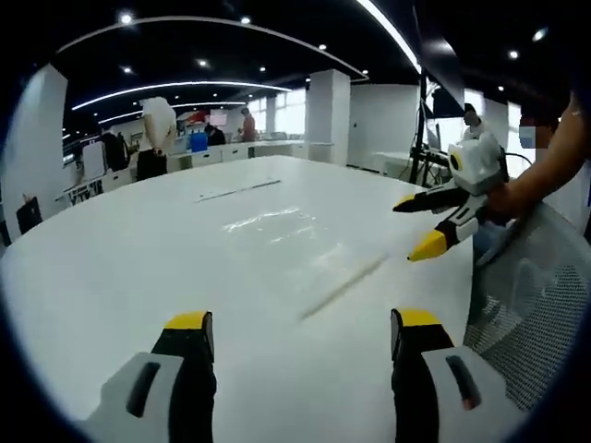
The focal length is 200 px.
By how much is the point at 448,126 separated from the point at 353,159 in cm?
264.1

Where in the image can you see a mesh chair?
(517, 305)

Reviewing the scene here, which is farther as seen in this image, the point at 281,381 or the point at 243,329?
the point at 243,329

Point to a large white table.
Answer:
(111, 269)

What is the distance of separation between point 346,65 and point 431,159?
400.4 cm

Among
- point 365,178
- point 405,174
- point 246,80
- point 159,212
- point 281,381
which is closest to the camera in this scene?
point 281,381

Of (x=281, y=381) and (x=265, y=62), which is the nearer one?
(x=281, y=381)

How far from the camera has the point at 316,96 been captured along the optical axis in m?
3.671

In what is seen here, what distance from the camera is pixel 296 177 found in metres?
0.711

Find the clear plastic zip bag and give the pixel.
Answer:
[277,230]

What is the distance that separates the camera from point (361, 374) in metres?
0.121

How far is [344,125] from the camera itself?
3.896 m

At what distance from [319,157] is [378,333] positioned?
4.031 meters

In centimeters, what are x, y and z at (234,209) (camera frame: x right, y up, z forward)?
(-15.1, 3.0, 41.9)

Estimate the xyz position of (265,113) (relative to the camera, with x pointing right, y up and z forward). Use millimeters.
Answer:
(-1107, 3348, 5262)

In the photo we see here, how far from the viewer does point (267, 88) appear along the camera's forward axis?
186.64 inches

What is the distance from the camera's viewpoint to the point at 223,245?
0.292 metres

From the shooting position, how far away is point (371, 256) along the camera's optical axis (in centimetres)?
27.7

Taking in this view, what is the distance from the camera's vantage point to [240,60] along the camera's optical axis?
3.196 metres

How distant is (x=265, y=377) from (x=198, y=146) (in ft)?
8.432
